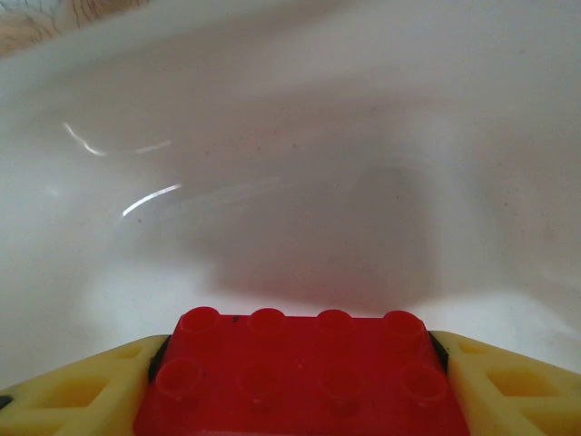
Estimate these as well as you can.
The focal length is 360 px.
Lateral shift needed to align the end effector with the red lego (millimetres)?
left: 7mm
Report the depth value at the red lego.
(a) 71mm
(b) 39mm
(a)
